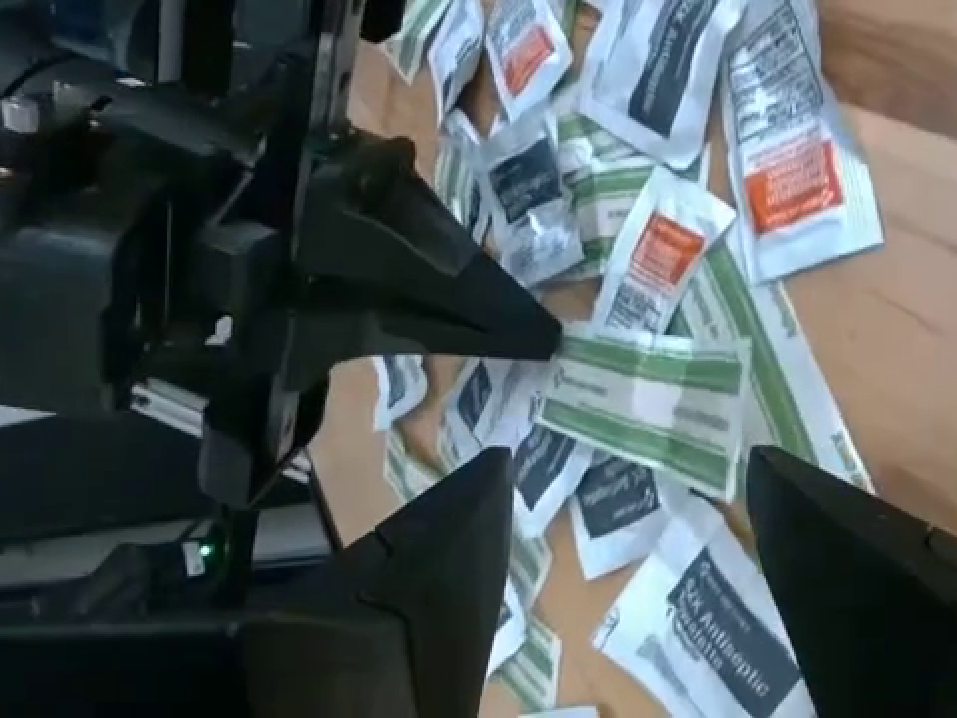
Input: Gripper aimed at the green strip located at [609, 431], within 10 mm? True or false?
Output: False
Input: Gripper aimed at the orange-print packet located at [798, 166], within 40 mm? True or false?
Output: False
Input: Gripper aimed at the stray green-and-white strip located at [529, 675], within 50 mm? True or false?
Output: False
